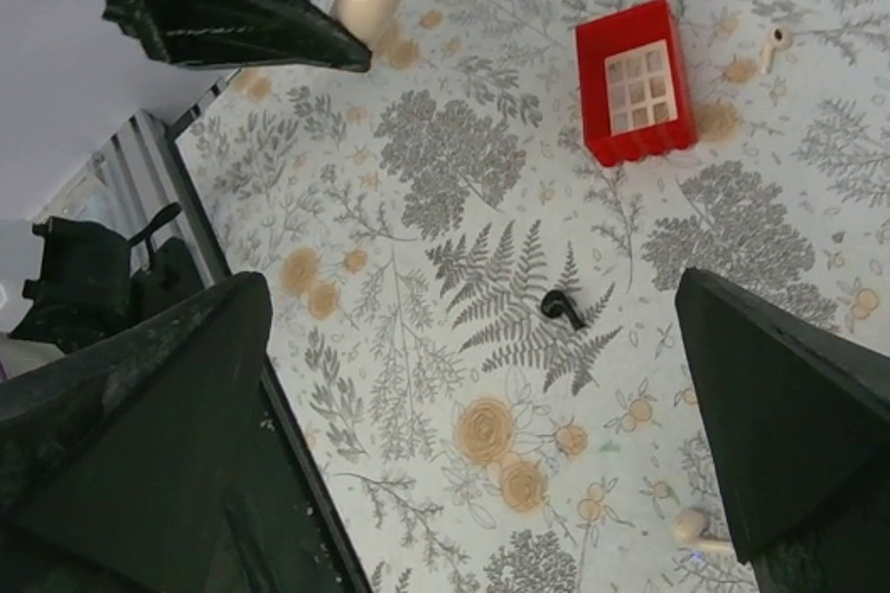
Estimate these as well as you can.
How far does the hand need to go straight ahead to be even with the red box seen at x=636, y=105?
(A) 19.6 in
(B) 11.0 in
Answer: B
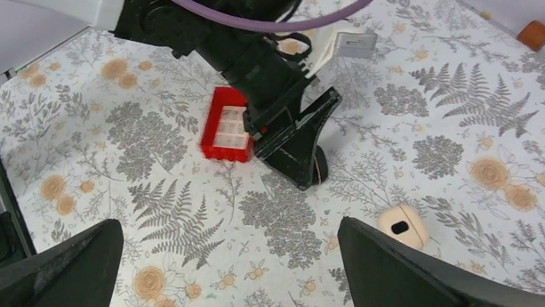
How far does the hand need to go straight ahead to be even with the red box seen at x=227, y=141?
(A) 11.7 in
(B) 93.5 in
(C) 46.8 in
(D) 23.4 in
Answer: A
